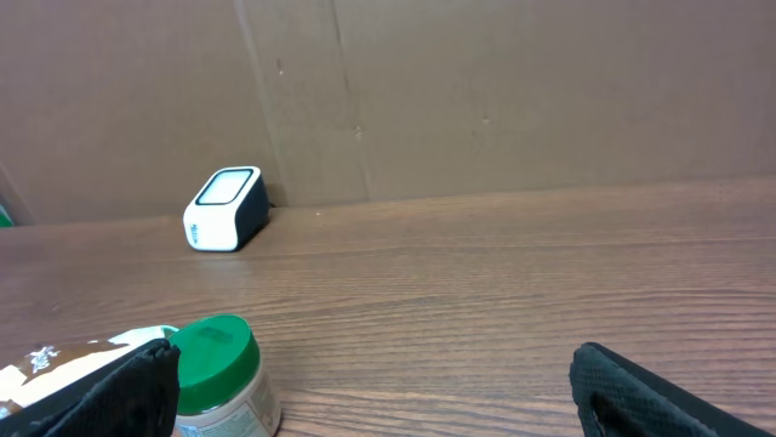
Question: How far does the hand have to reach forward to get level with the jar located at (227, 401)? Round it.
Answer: 10 centimeters

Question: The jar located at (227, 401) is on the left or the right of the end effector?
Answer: Left

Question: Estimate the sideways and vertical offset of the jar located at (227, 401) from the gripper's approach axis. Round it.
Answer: Left: 10 centimeters; down: 14 centimeters

